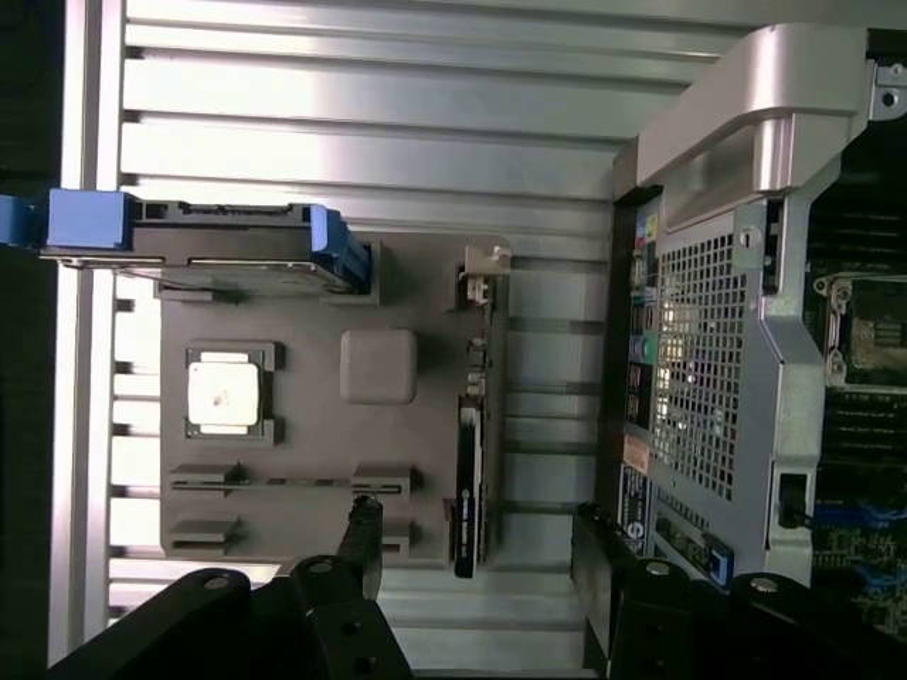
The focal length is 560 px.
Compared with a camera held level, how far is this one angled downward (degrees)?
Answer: 88
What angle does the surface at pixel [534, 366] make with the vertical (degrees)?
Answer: 90
